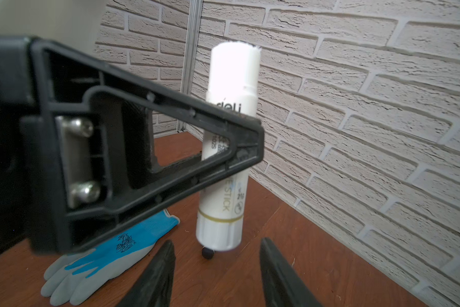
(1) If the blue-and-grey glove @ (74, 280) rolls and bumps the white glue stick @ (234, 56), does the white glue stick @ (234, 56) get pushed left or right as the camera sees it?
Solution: Right.
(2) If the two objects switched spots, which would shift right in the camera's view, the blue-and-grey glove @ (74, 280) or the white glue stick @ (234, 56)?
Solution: The blue-and-grey glove.
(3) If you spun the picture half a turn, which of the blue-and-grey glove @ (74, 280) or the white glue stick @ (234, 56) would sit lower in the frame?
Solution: The white glue stick.
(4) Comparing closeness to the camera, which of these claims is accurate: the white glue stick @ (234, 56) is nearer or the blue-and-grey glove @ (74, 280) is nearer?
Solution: The white glue stick is nearer.
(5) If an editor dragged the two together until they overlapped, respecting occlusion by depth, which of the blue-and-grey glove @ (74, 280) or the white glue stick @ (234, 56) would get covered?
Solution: The blue-and-grey glove.
